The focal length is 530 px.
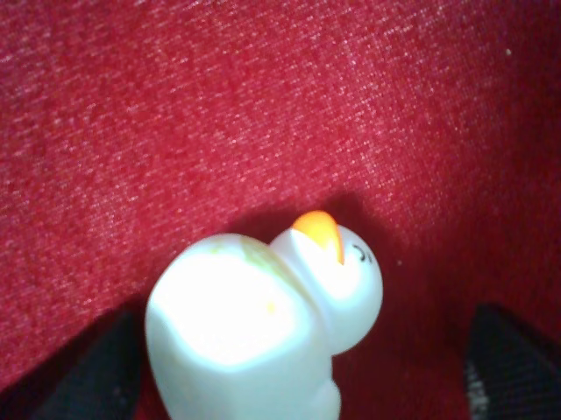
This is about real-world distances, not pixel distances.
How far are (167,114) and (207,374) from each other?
0.054 meters

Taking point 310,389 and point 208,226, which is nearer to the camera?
point 310,389

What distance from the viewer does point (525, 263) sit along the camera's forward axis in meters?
0.123

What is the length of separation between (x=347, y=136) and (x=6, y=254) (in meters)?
0.078

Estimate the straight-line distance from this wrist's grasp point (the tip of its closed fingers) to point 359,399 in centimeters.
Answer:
2.1

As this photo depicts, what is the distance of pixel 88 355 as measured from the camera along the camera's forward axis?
9.8 cm

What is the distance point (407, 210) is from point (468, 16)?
4.3 cm

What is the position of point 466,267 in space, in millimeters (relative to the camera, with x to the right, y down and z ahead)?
(41, 12, 122)

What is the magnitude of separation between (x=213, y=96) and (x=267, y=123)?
0.013 m

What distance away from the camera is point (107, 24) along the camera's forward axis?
0.109m

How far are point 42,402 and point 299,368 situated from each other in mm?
42

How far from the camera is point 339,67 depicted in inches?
4.42

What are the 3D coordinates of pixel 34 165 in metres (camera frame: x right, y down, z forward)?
(-0.053, -0.010, 0.113)

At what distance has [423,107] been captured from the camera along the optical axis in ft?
0.376

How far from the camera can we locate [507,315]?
4.40 inches

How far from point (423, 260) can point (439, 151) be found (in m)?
0.025

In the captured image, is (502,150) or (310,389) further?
(502,150)

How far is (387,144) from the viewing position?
0.116 m

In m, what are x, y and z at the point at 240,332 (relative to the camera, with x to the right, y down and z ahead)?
(-0.008, 0.021, 0.093)

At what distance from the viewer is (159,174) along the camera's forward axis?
11.5 cm

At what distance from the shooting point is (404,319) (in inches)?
4.89

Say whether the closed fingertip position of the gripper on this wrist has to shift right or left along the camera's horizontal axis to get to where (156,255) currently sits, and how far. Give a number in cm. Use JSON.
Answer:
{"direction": "left", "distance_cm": 3.2}

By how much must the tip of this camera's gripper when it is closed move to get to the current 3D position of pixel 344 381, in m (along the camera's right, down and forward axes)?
(0.011, 0.010, 0.003)
